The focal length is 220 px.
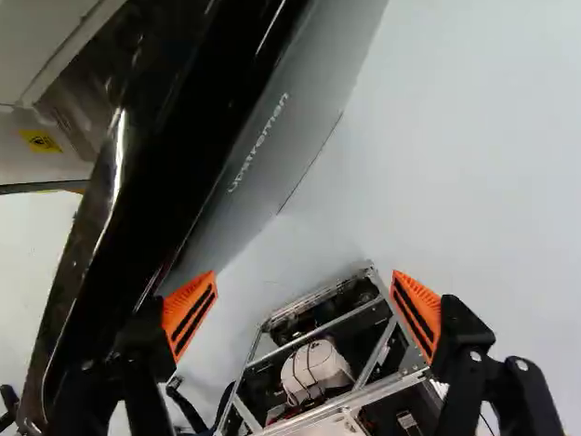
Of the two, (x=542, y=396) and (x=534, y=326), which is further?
(x=534, y=326)

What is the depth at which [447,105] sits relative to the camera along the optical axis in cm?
75.5

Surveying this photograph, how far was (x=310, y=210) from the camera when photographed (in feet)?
2.919

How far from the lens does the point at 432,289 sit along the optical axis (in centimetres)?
88.5

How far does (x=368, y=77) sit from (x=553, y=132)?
0.683m

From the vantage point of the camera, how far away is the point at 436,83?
746mm

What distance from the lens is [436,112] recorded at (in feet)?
2.505

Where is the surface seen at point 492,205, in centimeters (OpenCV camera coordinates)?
(75.8, -4.6, 79.4)

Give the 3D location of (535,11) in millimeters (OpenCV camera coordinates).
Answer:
(807, -683, 665)

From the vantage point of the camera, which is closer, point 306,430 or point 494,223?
point 306,430

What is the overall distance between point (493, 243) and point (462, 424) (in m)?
1.042

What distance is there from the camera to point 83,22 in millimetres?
221

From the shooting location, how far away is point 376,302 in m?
0.609

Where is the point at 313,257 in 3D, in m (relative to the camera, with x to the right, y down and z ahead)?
(0.099, 0.169, 0.927)

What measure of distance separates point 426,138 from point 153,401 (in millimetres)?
952

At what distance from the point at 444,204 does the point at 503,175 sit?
0.224 metres

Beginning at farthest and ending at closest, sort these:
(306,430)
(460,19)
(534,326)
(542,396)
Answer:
(534,326), (460,19), (306,430), (542,396)

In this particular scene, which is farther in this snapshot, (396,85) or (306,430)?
(396,85)

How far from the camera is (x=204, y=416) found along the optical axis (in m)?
1.194

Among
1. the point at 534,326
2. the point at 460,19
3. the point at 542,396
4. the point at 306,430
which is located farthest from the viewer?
the point at 534,326

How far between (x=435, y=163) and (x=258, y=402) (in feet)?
3.133

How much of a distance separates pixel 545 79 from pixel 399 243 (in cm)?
73.7

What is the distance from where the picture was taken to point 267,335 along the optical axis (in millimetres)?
935
